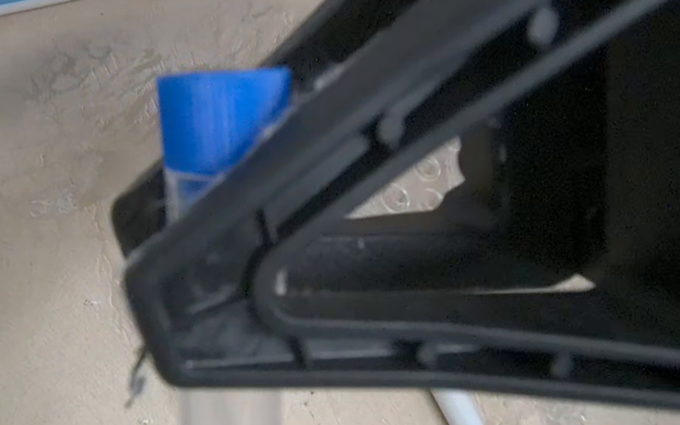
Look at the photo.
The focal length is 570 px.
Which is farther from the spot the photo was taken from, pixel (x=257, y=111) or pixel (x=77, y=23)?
pixel (x=77, y=23)
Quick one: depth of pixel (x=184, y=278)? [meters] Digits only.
0.061
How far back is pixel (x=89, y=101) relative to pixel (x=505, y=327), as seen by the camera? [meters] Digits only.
0.207
